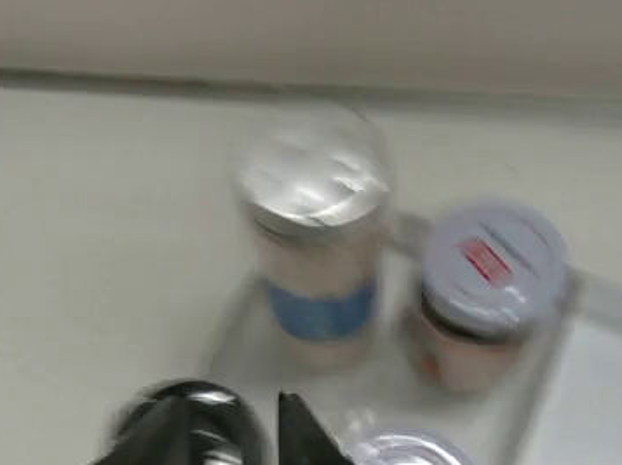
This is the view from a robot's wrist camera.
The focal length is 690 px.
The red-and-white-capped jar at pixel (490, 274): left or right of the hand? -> right
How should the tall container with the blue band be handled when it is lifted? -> Grip its sides gently, keeping it upright.
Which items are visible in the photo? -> Two lidded containers, a grey tray, a shiny black round object, a clear round item and dark gripper fingers.
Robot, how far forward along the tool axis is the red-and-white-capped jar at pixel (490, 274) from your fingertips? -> 11.0 cm
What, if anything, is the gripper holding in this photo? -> Nothing appears to be held.
